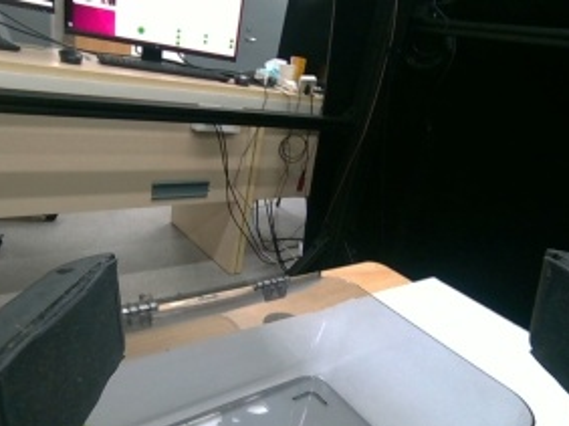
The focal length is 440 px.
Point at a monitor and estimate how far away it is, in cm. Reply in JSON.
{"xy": [186, 25], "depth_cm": 159.4}
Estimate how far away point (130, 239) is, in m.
1.967
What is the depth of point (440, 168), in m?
1.449
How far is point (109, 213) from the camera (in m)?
2.208
